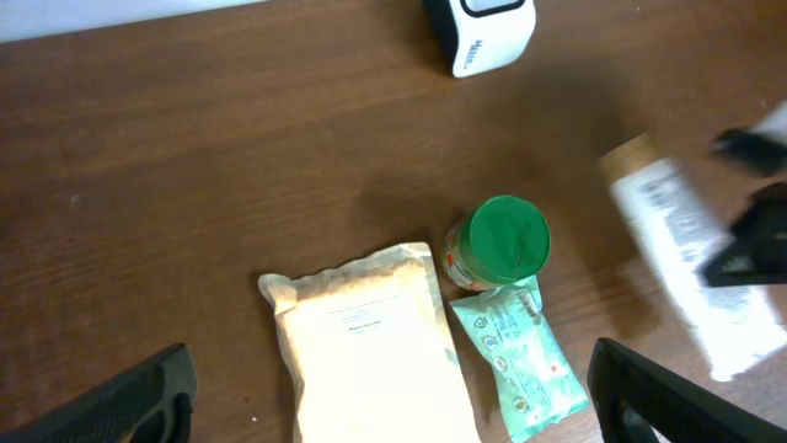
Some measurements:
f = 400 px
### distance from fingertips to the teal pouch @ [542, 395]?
roughly 0.277 m

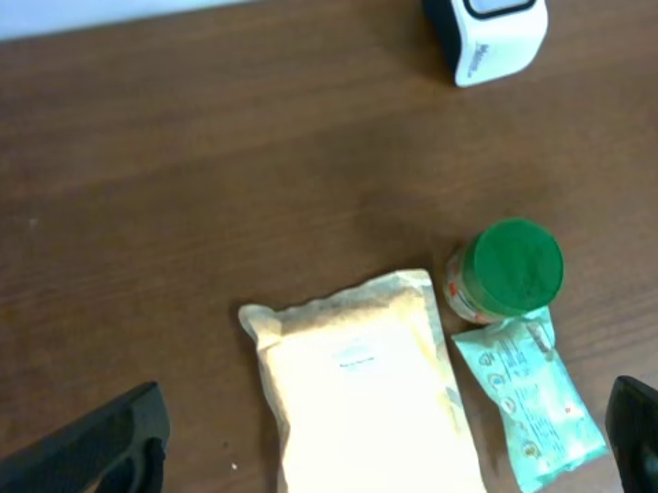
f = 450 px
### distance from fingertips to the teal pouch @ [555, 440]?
roughly 0.277 m

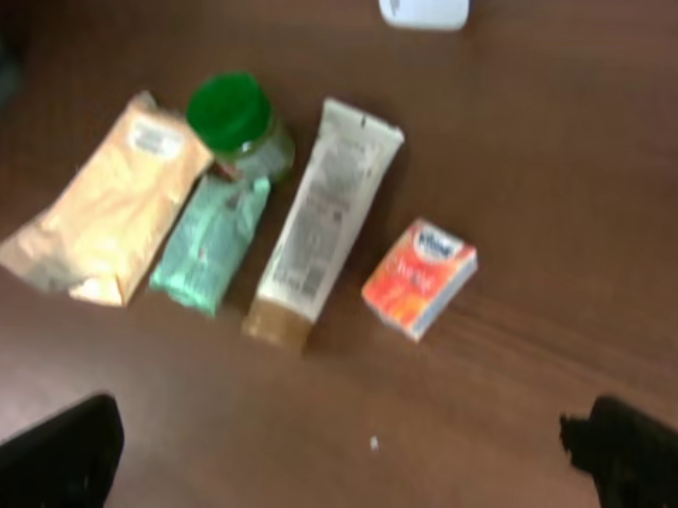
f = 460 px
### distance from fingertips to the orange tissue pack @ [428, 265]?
roughly 0.241 m

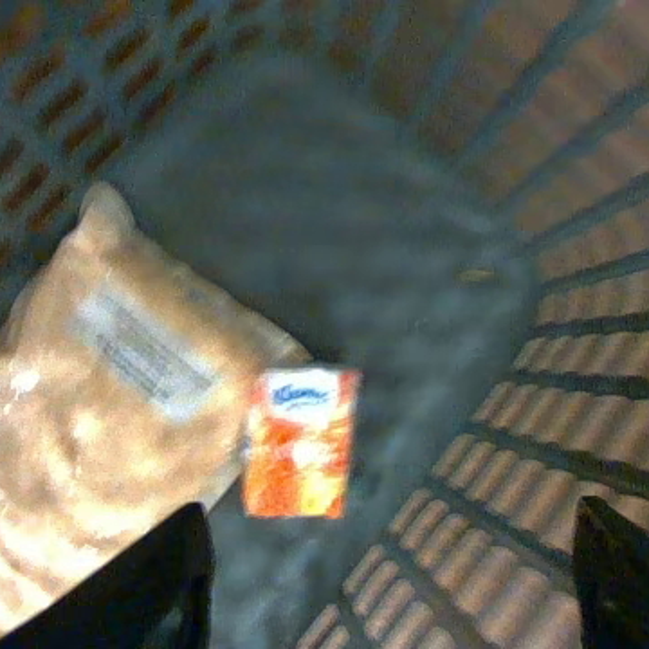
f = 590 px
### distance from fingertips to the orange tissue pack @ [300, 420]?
roughly 0.193 m

